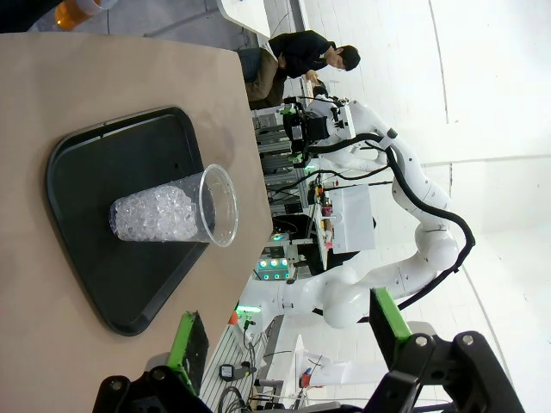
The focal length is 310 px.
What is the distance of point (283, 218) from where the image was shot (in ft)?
10.481

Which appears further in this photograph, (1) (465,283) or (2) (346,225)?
(1) (465,283)

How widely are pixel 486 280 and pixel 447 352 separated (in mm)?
4366

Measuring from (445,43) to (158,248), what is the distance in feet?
13.853

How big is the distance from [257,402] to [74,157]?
1069 millimetres

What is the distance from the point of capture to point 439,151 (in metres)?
3.875

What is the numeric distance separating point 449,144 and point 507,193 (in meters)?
1.308

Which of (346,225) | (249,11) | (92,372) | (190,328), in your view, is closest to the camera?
(190,328)

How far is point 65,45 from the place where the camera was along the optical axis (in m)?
0.257

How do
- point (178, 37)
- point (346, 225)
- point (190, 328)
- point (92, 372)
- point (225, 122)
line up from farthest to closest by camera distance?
point (346, 225) > point (178, 37) > point (225, 122) > point (92, 372) > point (190, 328)

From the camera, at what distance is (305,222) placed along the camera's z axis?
10.381ft

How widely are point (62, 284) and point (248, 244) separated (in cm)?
58.2

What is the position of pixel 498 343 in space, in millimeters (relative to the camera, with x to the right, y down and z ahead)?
(2298, 1279, 2562)

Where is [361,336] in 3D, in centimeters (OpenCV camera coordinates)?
(91.9, 131.9, 337.1)

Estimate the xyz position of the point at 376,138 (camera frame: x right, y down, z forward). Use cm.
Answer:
(24.9, -22.3, 77.1)

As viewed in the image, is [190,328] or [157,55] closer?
[190,328]

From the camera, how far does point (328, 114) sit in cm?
68.3

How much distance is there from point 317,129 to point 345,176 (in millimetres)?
2265

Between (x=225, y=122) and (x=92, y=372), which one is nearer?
(x=92, y=372)

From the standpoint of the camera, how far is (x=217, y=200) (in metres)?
0.370

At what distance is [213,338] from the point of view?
1.973ft

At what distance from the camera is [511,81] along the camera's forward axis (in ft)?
10.104

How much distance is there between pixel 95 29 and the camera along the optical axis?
116.4cm
